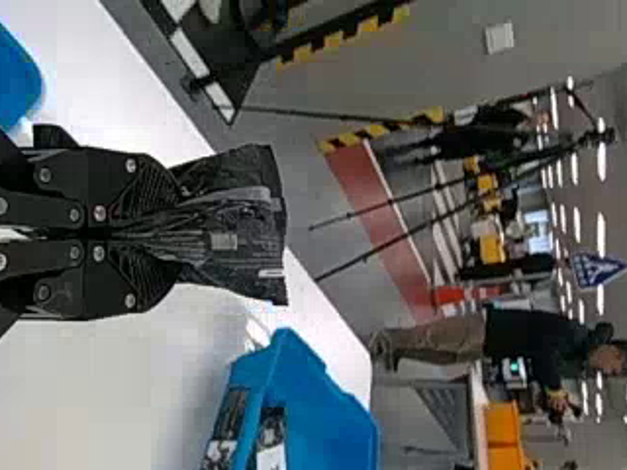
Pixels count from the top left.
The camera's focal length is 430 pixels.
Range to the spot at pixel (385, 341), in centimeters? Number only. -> 299.3
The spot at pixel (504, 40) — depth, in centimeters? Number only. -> 209.9
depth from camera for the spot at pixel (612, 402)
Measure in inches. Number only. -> 223.3
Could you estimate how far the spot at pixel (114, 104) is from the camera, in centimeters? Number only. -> 40.6
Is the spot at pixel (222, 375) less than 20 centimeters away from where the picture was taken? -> no
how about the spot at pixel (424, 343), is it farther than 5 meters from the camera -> no
